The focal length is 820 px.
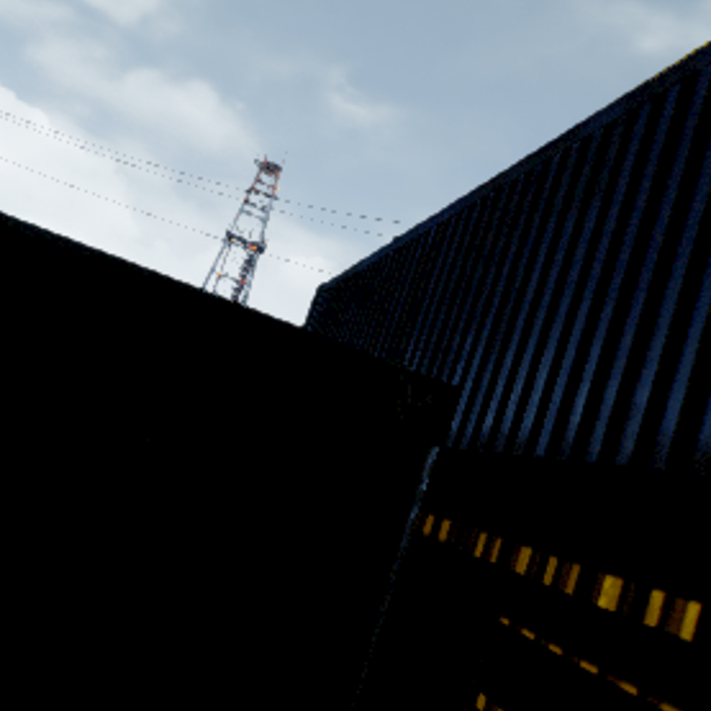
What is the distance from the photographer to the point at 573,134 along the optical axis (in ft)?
22.6

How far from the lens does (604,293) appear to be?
560 centimetres

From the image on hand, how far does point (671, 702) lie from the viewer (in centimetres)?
364

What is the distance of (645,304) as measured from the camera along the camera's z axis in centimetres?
507

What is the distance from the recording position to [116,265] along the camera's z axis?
237 centimetres

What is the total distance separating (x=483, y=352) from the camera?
7.03 m

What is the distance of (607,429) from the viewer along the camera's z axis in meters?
4.96
